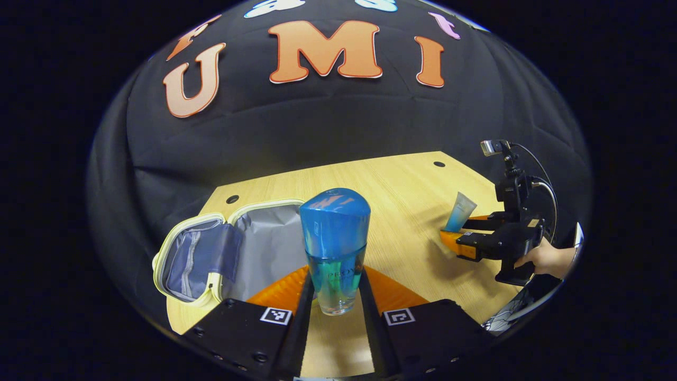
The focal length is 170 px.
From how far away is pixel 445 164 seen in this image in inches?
26.32

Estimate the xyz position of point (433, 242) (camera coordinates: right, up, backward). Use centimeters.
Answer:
(22.7, -13.0, -34.0)

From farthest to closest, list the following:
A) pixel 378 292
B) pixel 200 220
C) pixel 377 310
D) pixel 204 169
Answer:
pixel 204 169, pixel 200 220, pixel 378 292, pixel 377 310

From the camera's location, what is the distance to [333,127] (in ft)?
1.938

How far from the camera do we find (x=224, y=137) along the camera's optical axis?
49.2 centimetres

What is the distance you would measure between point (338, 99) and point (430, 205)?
1.638 feet

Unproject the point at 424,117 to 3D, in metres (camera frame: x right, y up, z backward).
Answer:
(0.391, 0.392, -0.621)

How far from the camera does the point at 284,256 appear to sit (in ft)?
1.146

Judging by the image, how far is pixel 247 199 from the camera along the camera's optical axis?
0.564 m

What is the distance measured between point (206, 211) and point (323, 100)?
2.083ft

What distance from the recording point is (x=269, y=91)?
0.419 meters

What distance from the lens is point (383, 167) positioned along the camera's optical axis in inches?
26.68

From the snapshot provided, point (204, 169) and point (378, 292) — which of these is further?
point (204, 169)

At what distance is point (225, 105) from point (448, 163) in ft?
3.164

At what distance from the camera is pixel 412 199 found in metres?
0.487

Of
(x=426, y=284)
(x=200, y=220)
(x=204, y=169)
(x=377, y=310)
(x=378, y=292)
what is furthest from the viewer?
(x=204, y=169)

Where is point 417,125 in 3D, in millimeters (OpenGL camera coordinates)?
(359, 353, -646)

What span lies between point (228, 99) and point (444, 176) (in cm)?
85.9

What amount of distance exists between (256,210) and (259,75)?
0.474 metres

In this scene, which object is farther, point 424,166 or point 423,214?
point 424,166

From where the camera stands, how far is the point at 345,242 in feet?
0.298

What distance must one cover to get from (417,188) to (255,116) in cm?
62.1
